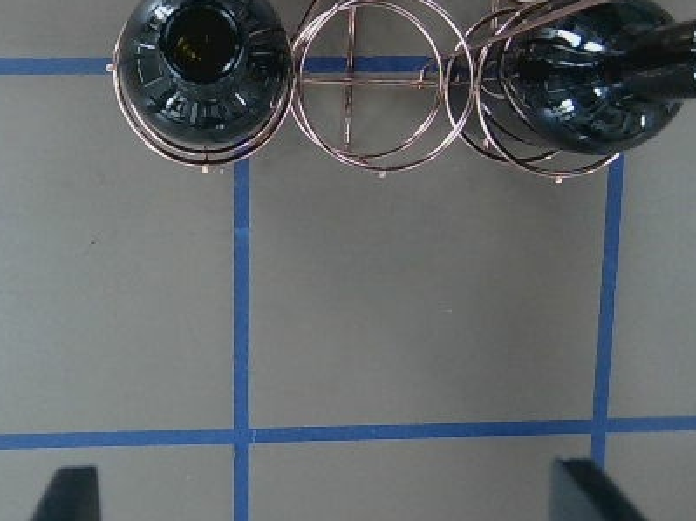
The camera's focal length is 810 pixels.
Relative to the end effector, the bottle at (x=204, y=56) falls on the left.
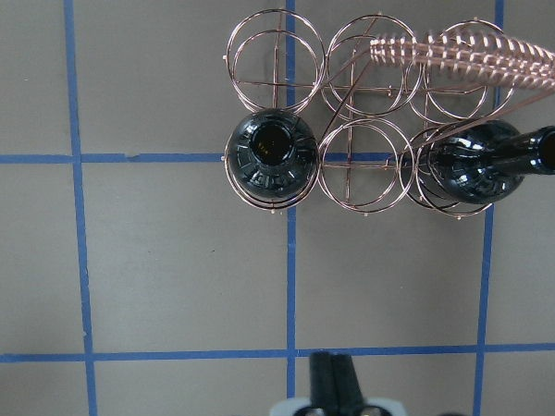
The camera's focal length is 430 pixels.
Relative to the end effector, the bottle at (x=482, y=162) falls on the right.
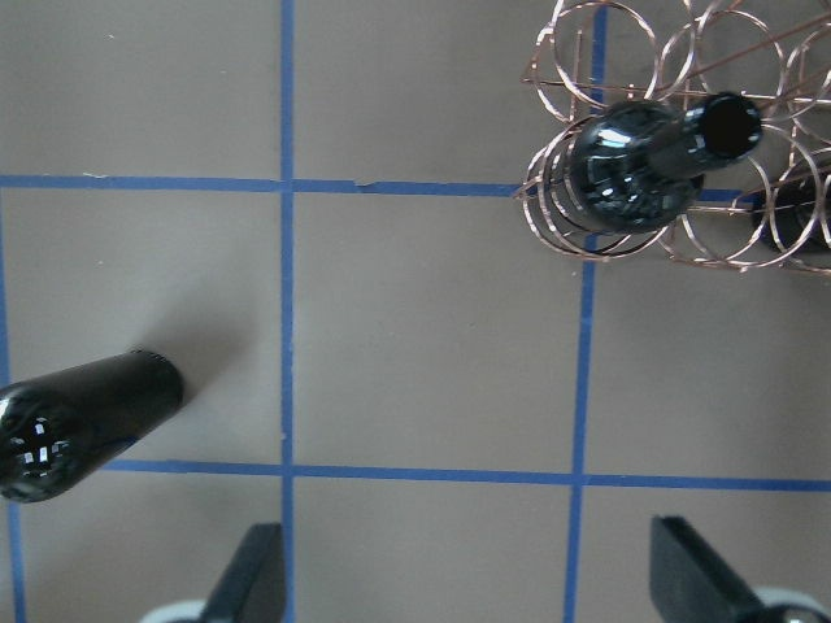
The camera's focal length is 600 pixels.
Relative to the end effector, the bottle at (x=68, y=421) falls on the left.
